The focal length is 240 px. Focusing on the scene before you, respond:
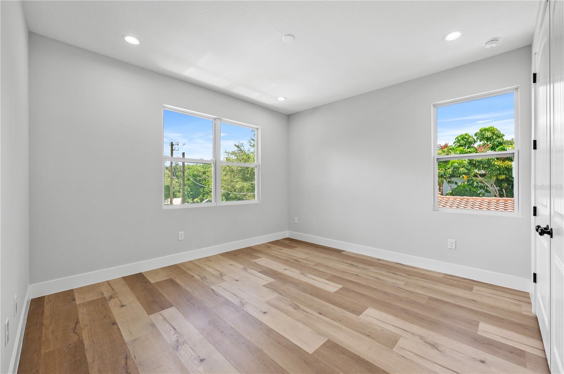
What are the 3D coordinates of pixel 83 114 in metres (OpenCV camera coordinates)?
(-2.21, -0.80, 2.72)

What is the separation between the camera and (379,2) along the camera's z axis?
2.03 metres

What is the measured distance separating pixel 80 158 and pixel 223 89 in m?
2.15

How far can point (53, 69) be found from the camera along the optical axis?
2551 millimetres

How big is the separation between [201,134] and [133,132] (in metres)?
1.01

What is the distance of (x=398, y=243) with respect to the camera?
3.58 meters

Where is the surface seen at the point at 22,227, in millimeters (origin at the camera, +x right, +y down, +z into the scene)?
(-2151, 338, 2023)

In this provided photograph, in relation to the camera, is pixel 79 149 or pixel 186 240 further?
pixel 186 240

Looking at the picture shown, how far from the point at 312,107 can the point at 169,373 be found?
4.43 m

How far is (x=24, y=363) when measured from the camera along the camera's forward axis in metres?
1.56

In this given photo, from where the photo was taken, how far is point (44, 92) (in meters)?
2.50

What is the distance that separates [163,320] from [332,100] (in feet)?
13.2

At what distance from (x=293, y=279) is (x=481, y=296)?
6.47ft

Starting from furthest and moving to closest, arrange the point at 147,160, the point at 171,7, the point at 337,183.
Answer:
the point at 337,183 > the point at 147,160 > the point at 171,7

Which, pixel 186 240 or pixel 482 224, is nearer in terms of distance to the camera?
pixel 482 224

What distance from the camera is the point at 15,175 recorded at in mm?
1766

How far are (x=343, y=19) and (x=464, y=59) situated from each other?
5.76 ft

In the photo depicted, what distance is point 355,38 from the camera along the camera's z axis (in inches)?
98.9

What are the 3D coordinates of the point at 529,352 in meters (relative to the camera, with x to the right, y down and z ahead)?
(1.70, 1.14, 1.68)

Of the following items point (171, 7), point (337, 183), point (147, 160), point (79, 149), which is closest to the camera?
point (171, 7)

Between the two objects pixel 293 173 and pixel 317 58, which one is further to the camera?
pixel 293 173

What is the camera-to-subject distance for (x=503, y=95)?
2.81 meters

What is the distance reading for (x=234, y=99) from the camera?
4266 mm
